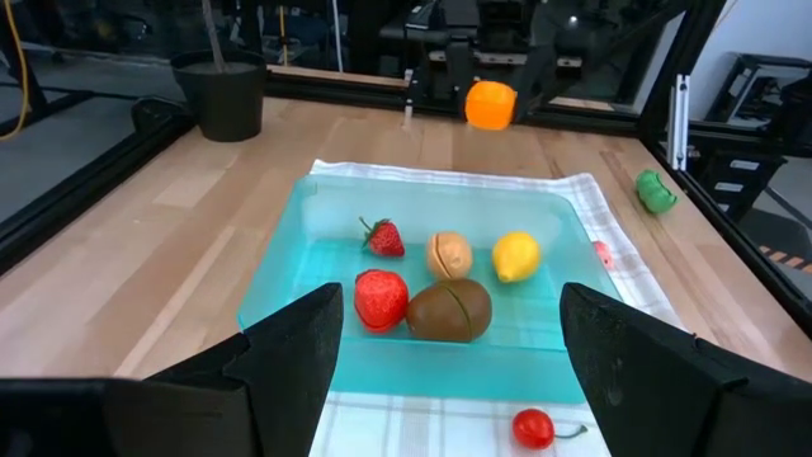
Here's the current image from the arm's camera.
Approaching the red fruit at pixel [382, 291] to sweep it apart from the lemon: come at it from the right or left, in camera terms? Right
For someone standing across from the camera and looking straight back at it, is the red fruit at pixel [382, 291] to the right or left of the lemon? Right
